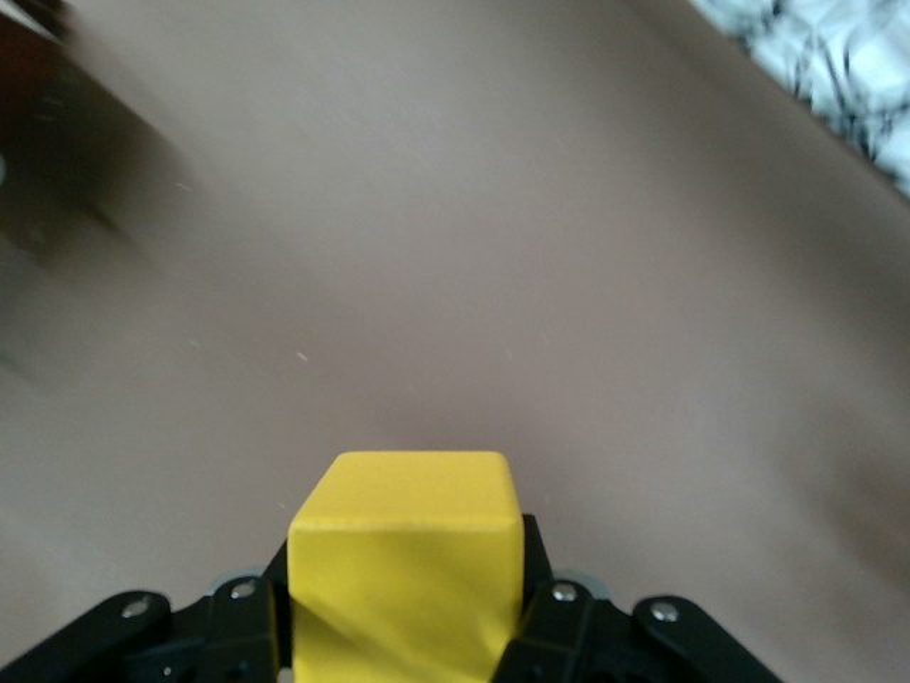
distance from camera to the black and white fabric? 47 cm
